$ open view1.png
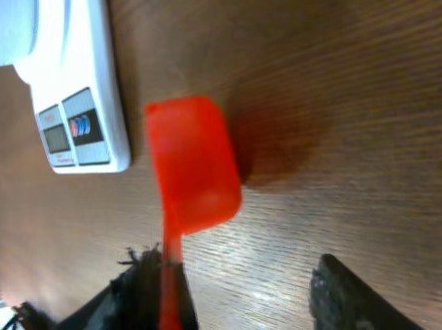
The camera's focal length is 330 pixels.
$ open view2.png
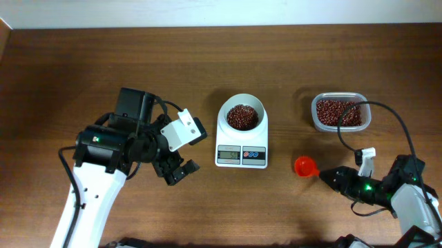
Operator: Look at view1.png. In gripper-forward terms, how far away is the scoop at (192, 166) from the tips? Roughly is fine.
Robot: 4cm
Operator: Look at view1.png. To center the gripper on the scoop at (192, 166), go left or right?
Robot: left
